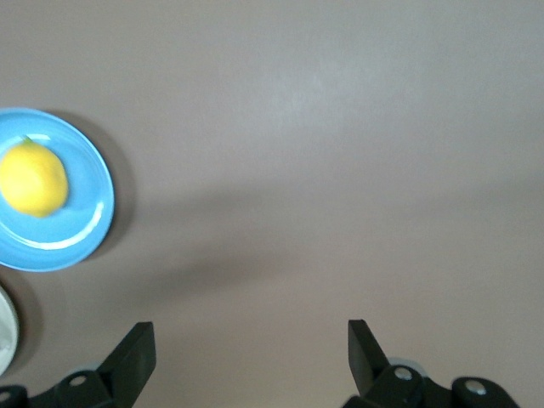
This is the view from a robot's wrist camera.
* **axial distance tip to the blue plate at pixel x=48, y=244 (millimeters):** 261
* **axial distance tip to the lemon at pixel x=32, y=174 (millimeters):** 204
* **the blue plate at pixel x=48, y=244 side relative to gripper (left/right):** left
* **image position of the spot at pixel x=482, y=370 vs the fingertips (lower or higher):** lower
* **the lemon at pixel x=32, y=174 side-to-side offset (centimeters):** left: 25.1
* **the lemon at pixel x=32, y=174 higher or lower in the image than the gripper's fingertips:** higher
